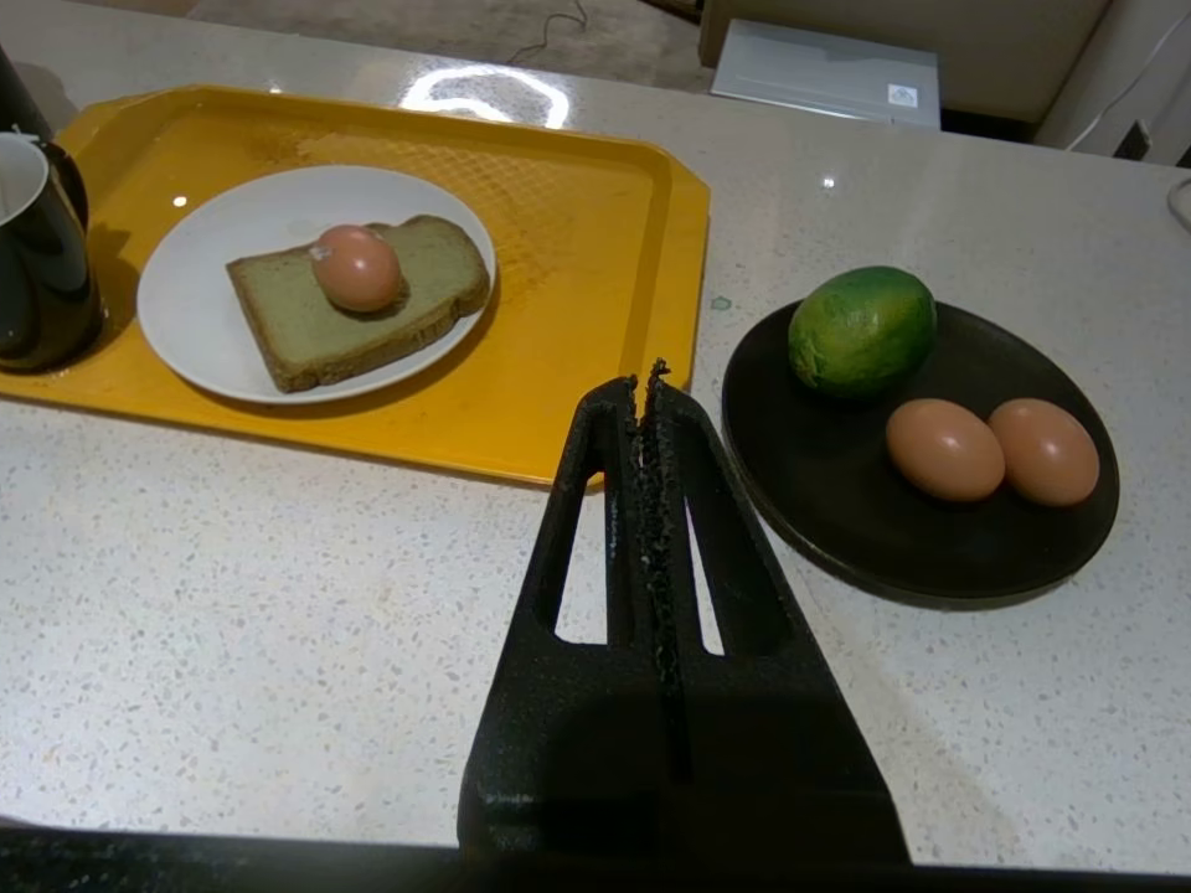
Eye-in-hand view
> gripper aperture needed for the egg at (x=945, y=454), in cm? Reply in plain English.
The egg at (x=945, y=454) measures 5.7 cm across.
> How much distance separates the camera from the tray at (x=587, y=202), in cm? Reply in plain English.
Relative to the camera, the tray at (x=587, y=202) sits at a depth of 54.2 cm.
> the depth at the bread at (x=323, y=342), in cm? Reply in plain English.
The distance between the lens and the bread at (x=323, y=342) is 42.0 cm.
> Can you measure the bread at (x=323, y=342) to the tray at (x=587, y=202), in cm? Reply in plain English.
From the bread at (x=323, y=342) to the tray at (x=587, y=202) it is 21.9 cm.
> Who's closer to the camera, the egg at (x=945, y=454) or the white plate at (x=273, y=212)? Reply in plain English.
In the comparison between the egg at (x=945, y=454) and the white plate at (x=273, y=212), the closer to the camera is the egg.
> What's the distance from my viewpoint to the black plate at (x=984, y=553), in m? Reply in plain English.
The black plate at (x=984, y=553) has a depth from the camera of 0.377 m.
